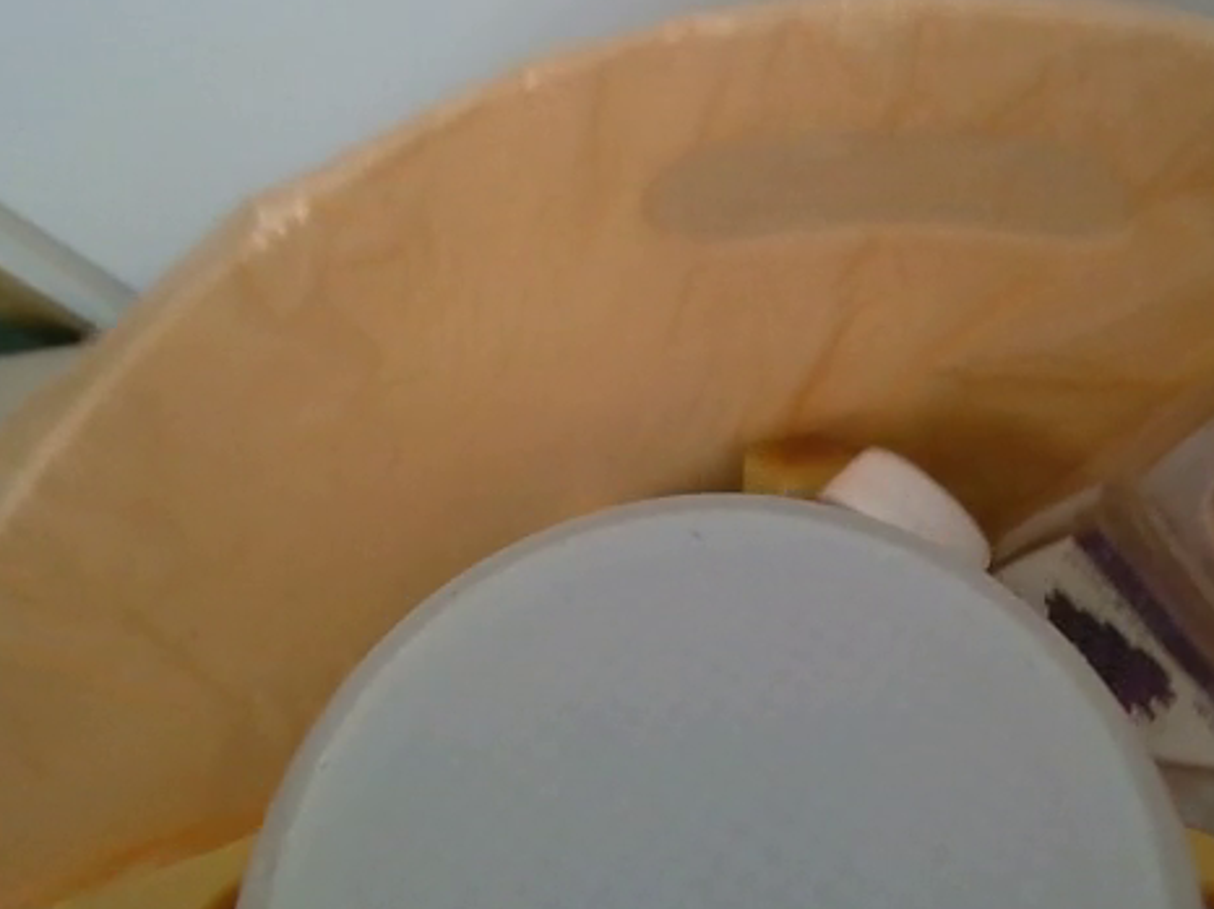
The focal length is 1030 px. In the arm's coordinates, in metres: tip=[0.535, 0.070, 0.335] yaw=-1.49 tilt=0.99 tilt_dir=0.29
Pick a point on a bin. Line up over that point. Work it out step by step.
Bin: at (954, 230)
Spot straight below the gripper: (743, 816)
Error right in the image ~ 0.021 m
Error up in the image ~ 0.112 m
Image right, in the arm's axes = (cos(yaw), sin(yaw)) = (cos(-1.49), sin(-1.49)) = (0.081, -0.997)
Image up, in the arm's axes = (-sin(yaw), cos(yaw)) = (0.997, 0.081)
Move = error right * image right + error up * image up = 0.021 * (0.081, -0.997) + 0.112 * (0.997, 0.081) = (0.113, -0.012) m
Target = tip + move = (0.535, 0.070) + (0.113, -0.012) = (0.648, 0.058) m
Distance to move = sqrt(0.113**2 + (-0.012)**2) = 0.114 m
Lined up to begin with (within 0.02 m)? 0.114 >= 0.02, so no
